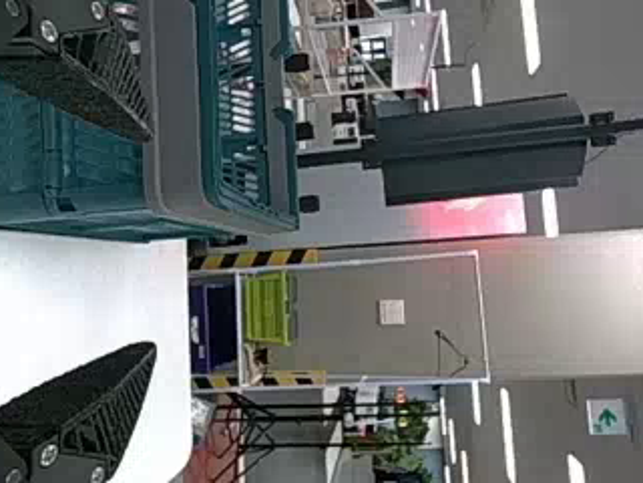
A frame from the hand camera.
1. Find the distance between the crate at (183, 129) and the camera. Answer in a sentence.
As far as I can tell, the crate at (183, 129) is 0.33 meters from the camera.
2. I'm trying to tell which is farther from the camera, pixel (497, 433) or pixel (485, 75). Answer in a sentence.
Between pixel (497, 433) and pixel (485, 75), the one lying at greater depth is pixel (485, 75).
3. Who's farther from the camera here, pixel (157, 166) or pixel (418, 141)? Answer in a sentence.
In this photo, of pixel (157, 166) and pixel (418, 141), the more distant one is pixel (418, 141).
